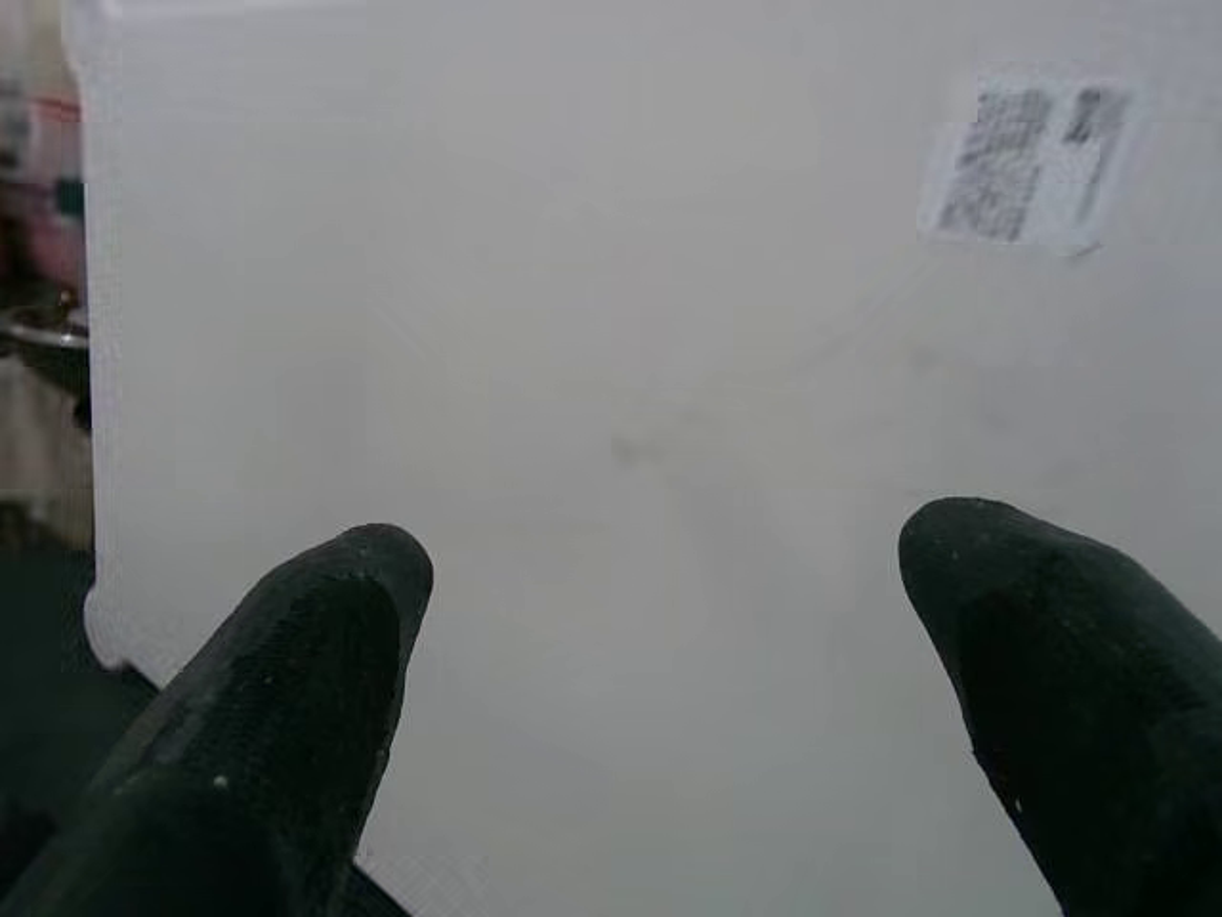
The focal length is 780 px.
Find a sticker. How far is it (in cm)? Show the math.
Pixel: (1028, 163)
Opposite edges: (1020, 244), (1041, 81)
Apparent size = √((1041 − 1020)² + (244 − 81)²) = 164 px
Physical size ≈ 5.1 cm
Distance from the camera = focal length × physical size ÷ apparent size = 780 × 5.1 ÷ 164 = 24.3 cm
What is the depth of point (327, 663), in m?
0.073
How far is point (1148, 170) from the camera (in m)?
0.235
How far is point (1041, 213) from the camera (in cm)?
25.2
